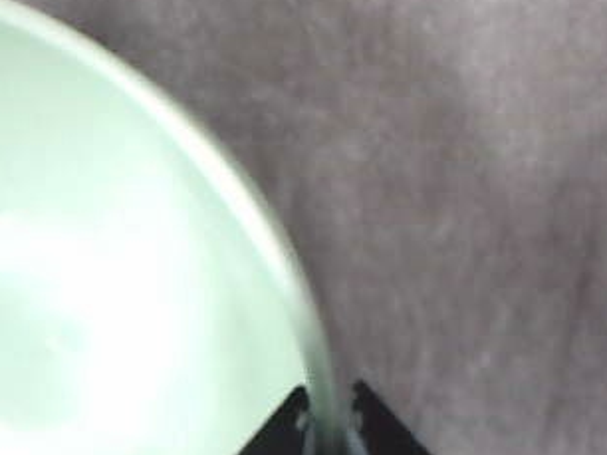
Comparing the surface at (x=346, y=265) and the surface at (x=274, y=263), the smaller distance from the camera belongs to the surface at (x=274, y=263).
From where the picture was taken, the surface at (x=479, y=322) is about 0.178 m away.
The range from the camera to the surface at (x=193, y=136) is 0.128 m.
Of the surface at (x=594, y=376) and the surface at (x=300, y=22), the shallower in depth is the surface at (x=594, y=376).
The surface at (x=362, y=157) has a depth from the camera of 0.189 m.
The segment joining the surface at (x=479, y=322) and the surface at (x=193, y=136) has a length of 0.078 m.
